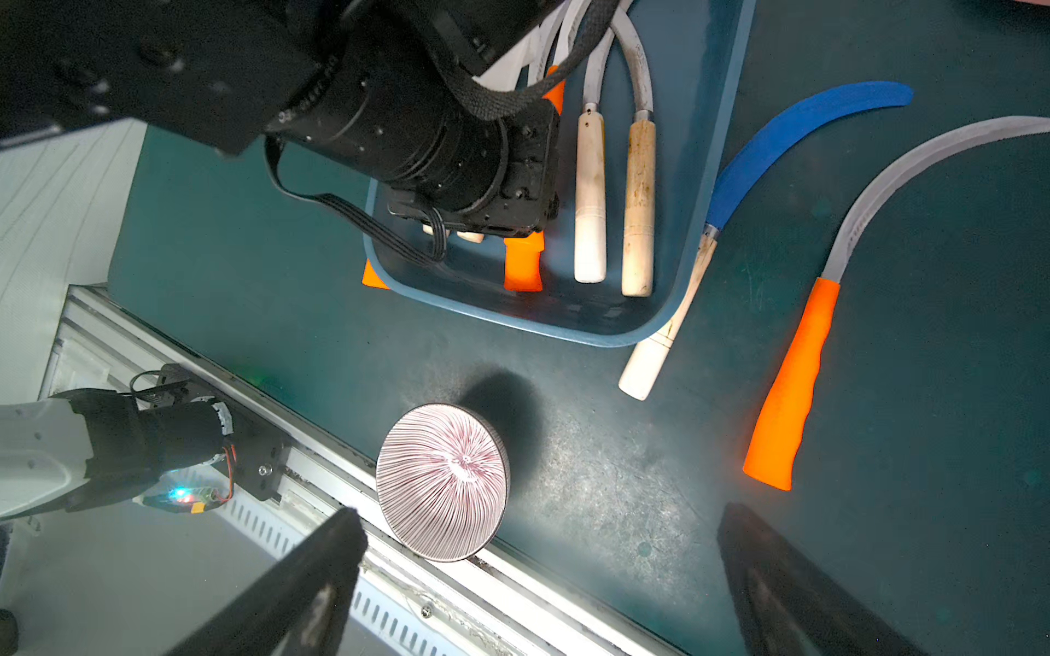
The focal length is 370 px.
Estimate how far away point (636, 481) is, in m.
0.306
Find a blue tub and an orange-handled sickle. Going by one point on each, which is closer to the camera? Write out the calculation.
Blue tub: at (694, 35), depth ≈ 30.2 cm
Orange-handled sickle: at (789, 402), depth ≈ 26.8 cm
Depths: 26.8 < 30.2
Answer: orange-handled sickle
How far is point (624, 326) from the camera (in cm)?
25.7
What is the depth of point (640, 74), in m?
0.302
